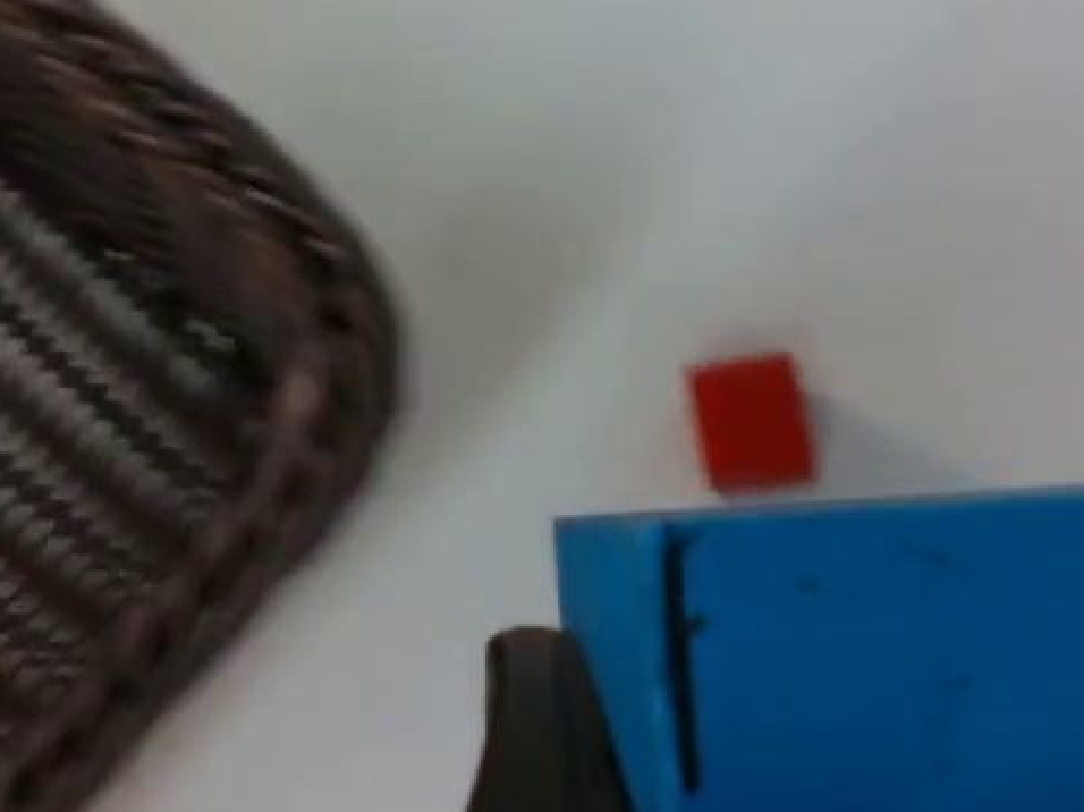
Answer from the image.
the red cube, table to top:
2.2 centimetres.
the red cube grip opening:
3.0 centimetres.
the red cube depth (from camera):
37.8 centimetres.
